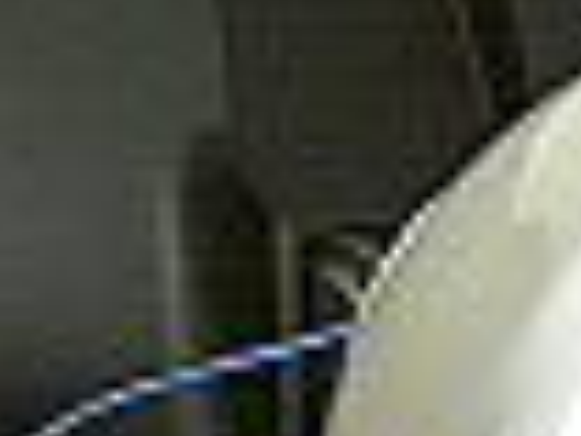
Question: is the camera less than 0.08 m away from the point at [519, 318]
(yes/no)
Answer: no

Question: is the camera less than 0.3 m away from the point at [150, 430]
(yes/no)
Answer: no

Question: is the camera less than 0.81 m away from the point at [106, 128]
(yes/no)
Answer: yes

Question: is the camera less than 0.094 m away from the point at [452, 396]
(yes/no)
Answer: no

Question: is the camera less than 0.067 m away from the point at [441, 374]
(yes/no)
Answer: no

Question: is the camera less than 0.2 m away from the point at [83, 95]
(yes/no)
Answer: no

